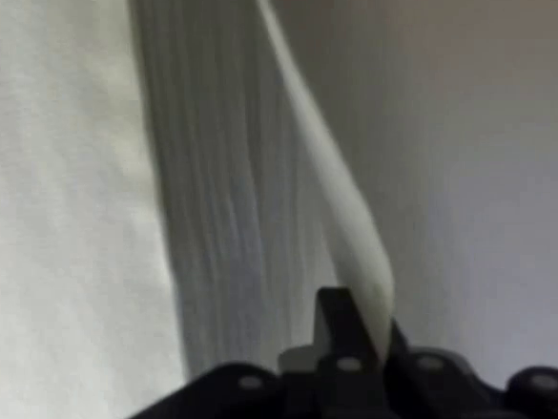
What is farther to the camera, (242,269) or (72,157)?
(242,269)

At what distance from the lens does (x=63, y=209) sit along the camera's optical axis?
0.137 metres

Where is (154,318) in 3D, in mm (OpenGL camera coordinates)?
(-26, -22, -140)

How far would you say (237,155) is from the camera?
150mm

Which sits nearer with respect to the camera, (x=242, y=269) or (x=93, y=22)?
(x=93, y=22)

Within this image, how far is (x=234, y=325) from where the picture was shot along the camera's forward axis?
15.9 cm

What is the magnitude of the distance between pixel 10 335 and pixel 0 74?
66 millimetres

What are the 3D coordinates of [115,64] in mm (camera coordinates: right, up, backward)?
(-28, 24, -119)

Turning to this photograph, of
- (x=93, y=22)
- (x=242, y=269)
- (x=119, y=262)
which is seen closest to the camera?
(x=93, y=22)

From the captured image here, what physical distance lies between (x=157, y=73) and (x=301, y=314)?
9.8 centimetres

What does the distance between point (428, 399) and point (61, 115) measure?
0.082 meters

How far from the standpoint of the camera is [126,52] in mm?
117

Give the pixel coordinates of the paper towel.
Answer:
(349, 213)

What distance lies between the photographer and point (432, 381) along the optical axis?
12.4cm

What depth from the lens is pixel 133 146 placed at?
12.4 centimetres

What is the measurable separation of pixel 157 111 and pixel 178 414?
52 mm

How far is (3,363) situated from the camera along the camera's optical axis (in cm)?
16.8

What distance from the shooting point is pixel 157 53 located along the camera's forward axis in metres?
0.119
